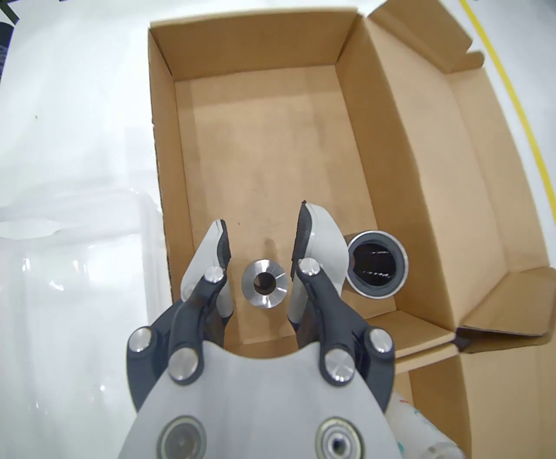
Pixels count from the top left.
Q1. For this image, determine the depth of the spot at pixel (140, 95). In mm, please.
A1. 240

Q2. For this image, is the camera closer to the spot at pixel (465, 114) or not, when compared with the spot at pixel (218, 112)? Reply YES or NO.
A2. NO

Q3. What is the distance between the camera and the spot at pixel (48, 151), in mm?
A3. 225

Q4. i need the depth for the spot at pixel (125, 240)
In mm, please.
A4. 214

